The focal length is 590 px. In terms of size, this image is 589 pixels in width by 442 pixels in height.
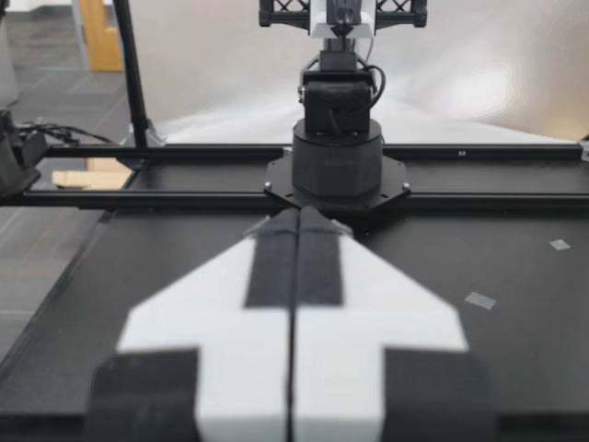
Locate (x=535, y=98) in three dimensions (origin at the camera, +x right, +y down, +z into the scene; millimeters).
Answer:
(440, -237, 1059)

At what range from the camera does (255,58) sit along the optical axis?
1028 millimetres

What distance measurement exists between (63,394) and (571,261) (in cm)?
56.6

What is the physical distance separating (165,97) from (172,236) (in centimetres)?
37.8

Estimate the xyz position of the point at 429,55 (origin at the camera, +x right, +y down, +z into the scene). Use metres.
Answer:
(0.247, -0.313, 1.055)

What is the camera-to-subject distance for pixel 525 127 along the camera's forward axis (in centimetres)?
108.1

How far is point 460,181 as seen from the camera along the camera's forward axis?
87.2 centimetres

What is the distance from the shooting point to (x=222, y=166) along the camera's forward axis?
945 millimetres

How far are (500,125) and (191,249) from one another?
26.30 inches

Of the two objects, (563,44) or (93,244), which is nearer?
(93,244)

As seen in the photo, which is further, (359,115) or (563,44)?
(563,44)

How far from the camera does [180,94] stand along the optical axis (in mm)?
1037

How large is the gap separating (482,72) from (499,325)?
61.7 cm

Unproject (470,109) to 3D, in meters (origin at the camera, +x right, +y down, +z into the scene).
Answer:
(0.331, -0.223, 1.085)

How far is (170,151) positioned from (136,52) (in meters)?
0.165

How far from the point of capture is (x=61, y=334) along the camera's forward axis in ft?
1.924

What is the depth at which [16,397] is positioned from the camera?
51.4cm

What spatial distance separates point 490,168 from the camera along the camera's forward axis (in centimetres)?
91.4

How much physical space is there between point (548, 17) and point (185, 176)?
0.664 meters

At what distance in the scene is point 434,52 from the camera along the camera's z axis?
105.0 cm
